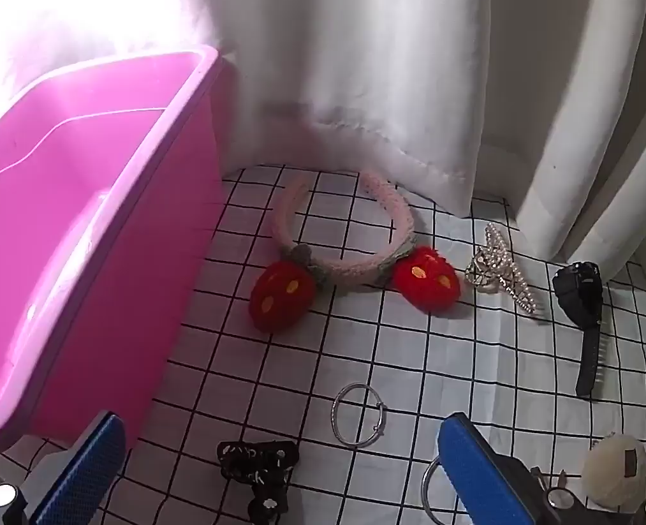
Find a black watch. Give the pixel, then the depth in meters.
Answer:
(583, 317), 0.336 meters

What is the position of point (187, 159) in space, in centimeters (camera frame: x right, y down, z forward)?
(-11.0, -8.7, 30.3)

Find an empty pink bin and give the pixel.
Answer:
(39, 273)

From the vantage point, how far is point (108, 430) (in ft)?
0.280

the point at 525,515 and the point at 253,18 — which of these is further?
the point at 253,18

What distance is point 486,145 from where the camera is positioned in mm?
411

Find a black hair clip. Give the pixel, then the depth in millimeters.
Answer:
(260, 471), 255 millimeters

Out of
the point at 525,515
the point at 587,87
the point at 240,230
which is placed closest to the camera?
the point at 525,515

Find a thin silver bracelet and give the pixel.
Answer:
(358,414)

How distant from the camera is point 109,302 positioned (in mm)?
214

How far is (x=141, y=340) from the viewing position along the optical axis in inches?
10.66

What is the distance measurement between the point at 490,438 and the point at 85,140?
53.4 centimetres

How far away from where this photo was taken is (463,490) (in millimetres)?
89

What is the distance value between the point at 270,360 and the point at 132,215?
18.0 centimetres

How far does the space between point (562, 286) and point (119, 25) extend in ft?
1.697

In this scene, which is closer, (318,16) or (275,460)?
(275,460)

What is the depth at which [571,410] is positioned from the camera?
0.306 meters

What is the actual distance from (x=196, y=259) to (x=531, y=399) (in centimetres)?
35.2

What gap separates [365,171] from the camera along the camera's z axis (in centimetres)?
44.8

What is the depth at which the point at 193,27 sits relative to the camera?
0.301 m

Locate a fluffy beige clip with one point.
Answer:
[613, 471]

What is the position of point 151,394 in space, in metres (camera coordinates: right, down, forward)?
(-0.151, 0.115, 0.309)
